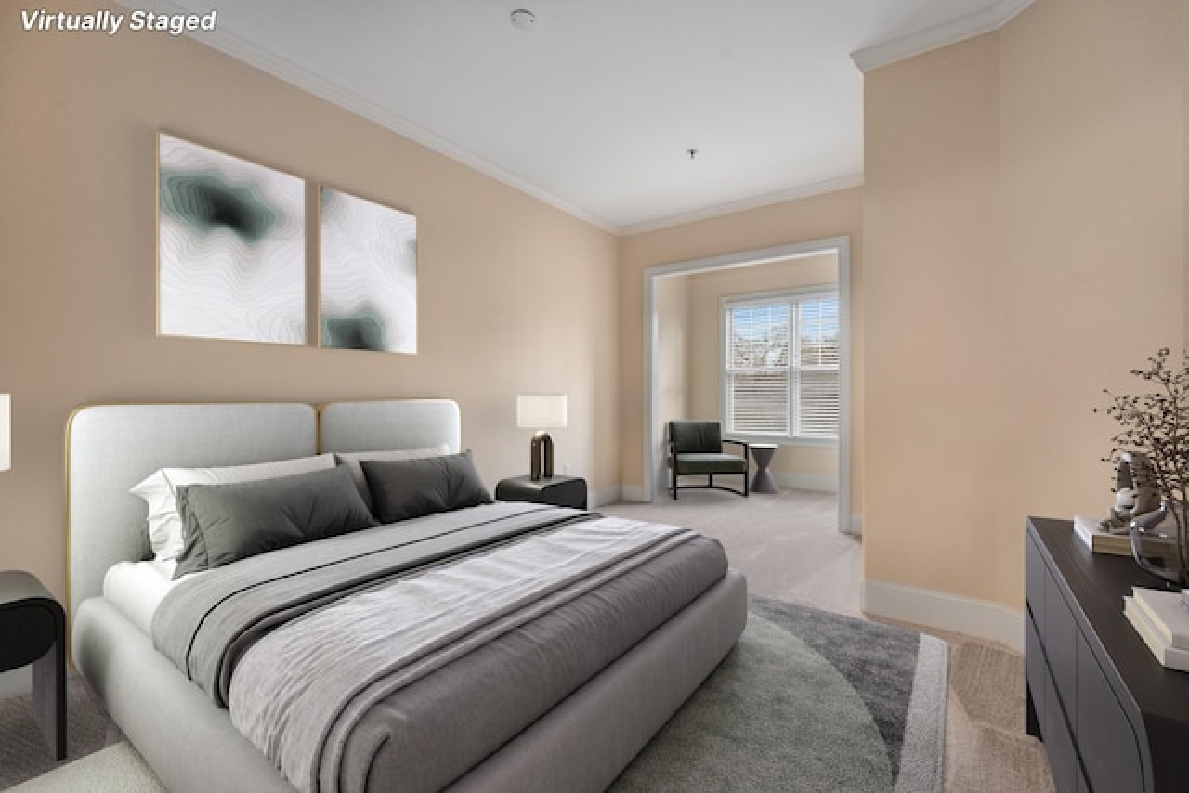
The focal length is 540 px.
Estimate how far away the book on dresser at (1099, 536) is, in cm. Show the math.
Opposite edges: (1072, 528), (1131, 548)
Actual size: about 17.7 cm
Size in pixels = sqrt((1131 - 1072)^2 + (548 - 528)^2) = 62 px
Distance = focal length * actual size / size in pixels = 540 * 17.7 / 62 = 154.2 cm
